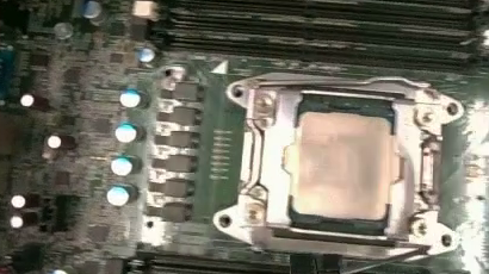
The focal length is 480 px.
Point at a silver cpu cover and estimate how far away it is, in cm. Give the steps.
Pixel: (341, 154)
Endpoints: (242, 161), (439, 170)
Span in the image = sqrt((439 - 242)^2 + (170 - 161)^2) = 197 px
True span: about 8.3 cm
Depth = focal length * true span / span in the image = 480 * 8.3 / 197 = 20.2 cm
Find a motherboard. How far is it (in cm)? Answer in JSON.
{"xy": [220, 114], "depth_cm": 20.7}
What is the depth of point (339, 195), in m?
0.195
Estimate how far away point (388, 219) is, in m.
0.195
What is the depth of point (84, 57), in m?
0.211
